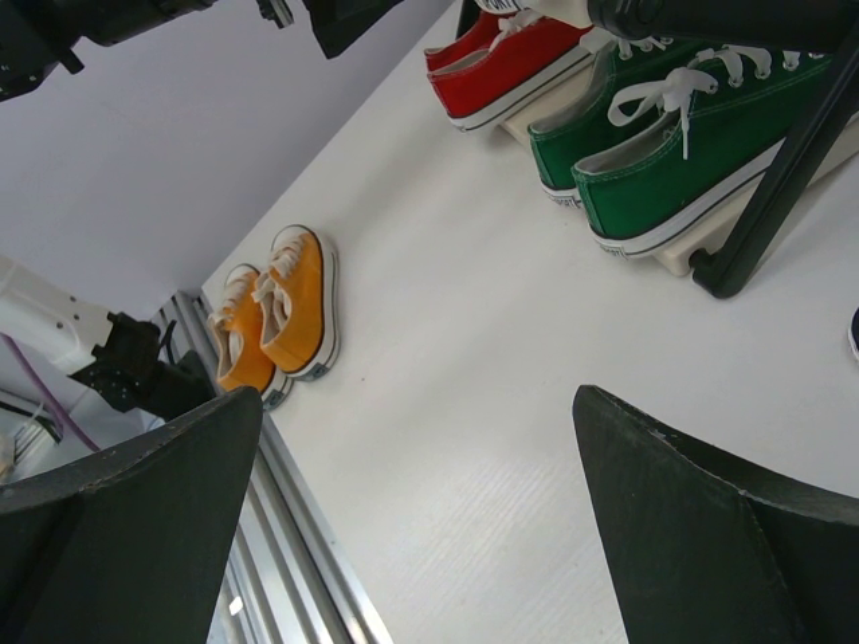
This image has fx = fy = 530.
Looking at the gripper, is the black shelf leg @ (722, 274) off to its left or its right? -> right
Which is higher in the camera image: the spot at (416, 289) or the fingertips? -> the spot at (416, 289)
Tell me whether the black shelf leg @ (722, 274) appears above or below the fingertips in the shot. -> above
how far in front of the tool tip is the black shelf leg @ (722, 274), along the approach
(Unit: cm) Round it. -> approx. 16 cm
